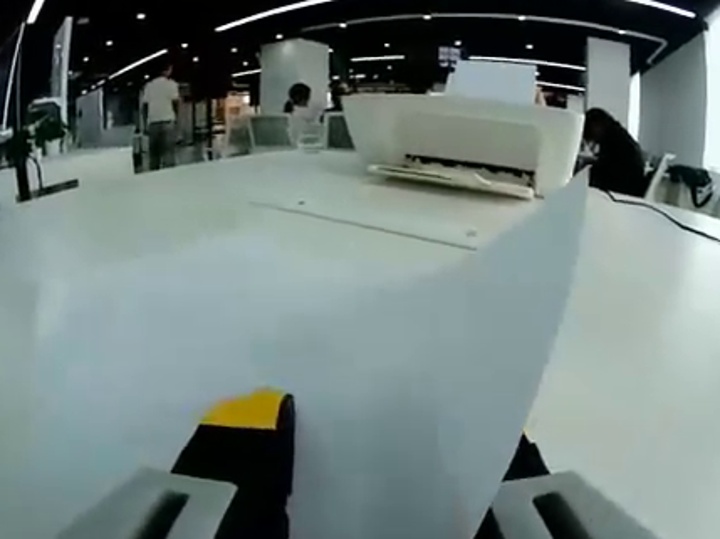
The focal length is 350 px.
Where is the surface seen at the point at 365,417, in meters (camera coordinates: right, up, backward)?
(0.002, -0.056, -0.126)

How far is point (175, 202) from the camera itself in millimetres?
428

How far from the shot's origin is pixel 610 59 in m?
3.472

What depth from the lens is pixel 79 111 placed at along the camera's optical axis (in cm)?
277.1

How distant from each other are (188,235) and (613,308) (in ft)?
1.157

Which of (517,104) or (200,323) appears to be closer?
(200,323)

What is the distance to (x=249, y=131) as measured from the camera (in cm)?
303.3

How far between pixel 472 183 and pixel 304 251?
13.35 inches

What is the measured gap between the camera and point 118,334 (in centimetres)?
15.3

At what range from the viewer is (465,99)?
51.1cm

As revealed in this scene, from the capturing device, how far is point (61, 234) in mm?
290

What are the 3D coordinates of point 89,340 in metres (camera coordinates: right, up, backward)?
(-0.141, -0.041, -0.144)

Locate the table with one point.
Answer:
[693, 333]

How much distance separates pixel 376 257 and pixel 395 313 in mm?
85

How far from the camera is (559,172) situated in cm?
49.5

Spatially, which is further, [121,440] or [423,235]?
[423,235]

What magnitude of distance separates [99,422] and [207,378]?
52mm

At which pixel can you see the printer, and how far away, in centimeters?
(467,140), 57.0 centimeters
